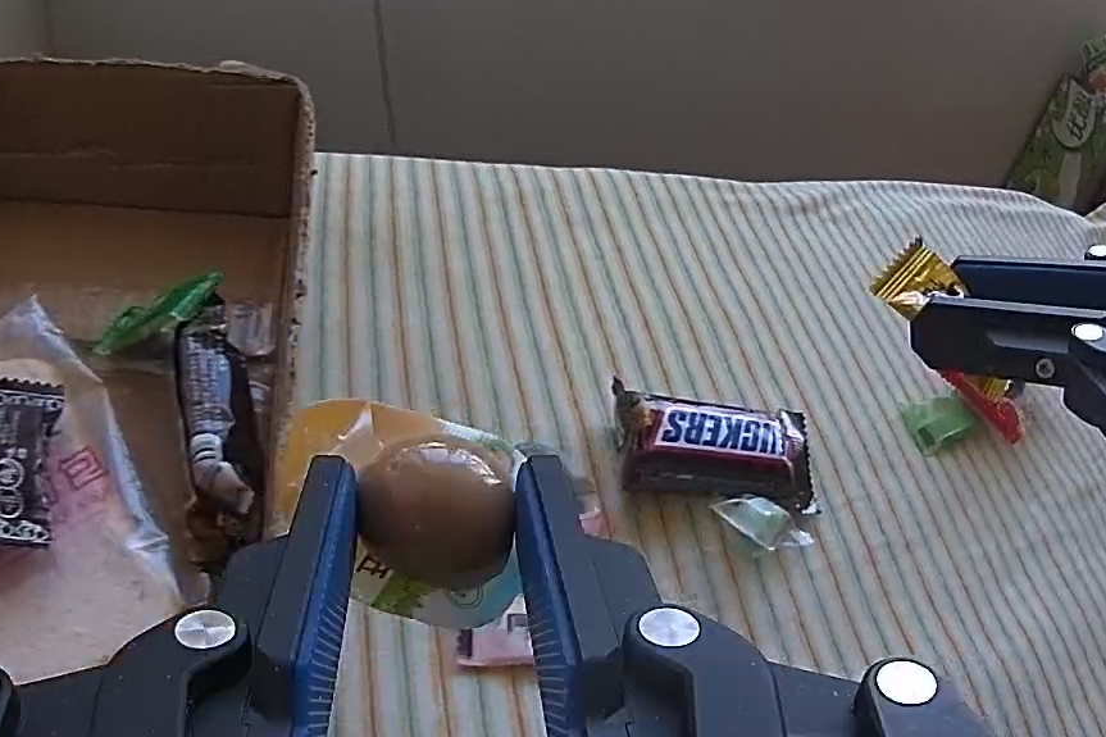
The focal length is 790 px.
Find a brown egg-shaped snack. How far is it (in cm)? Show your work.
Position in the image: (433, 497)
Edge pixels: (435, 438), (435, 586)
Span in the image = 586 - 438 = 148 px
Physical span ≈ 2.3 cm
Depth = focal length × physical span / span in the image = 790 × 2.3 / 148 = 12.3 cm
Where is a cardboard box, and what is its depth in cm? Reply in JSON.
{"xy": [83, 185], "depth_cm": 29.0}
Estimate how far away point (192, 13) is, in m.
0.622
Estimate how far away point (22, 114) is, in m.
0.272
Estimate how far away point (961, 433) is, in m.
0.267
